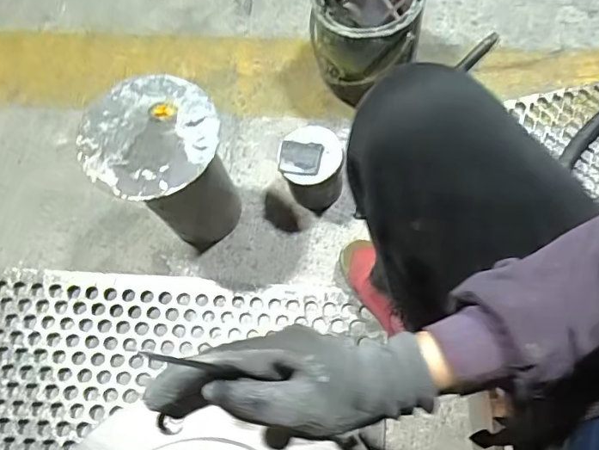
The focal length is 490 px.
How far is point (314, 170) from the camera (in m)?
0.664
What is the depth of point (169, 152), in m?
0.562
